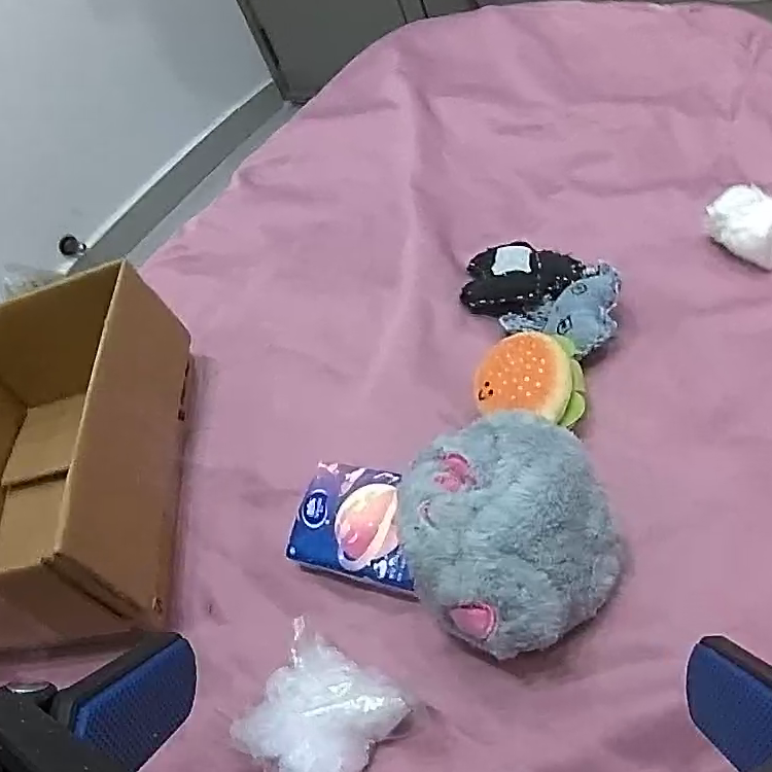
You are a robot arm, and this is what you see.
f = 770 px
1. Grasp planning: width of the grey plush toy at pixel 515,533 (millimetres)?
78
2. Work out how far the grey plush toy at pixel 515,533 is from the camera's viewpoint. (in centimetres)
26.4
